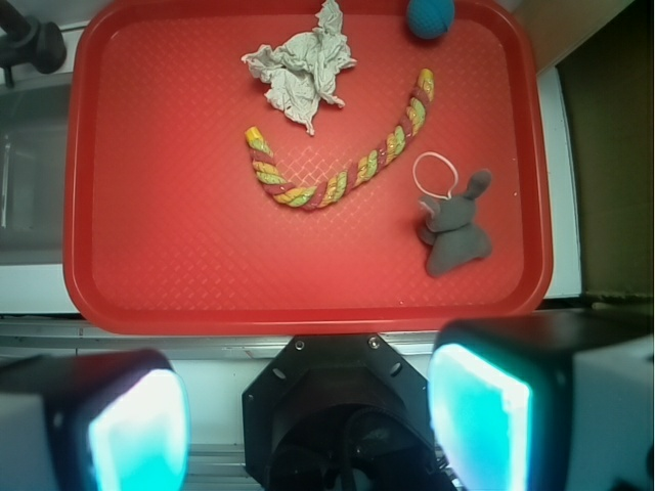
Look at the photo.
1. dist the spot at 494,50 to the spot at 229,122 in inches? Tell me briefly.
Roughly 9.8 inches.
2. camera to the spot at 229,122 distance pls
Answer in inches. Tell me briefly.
Close to 11.3 inches.
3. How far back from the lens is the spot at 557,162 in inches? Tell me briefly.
Roughly 11.6 inches from the viewpoint.
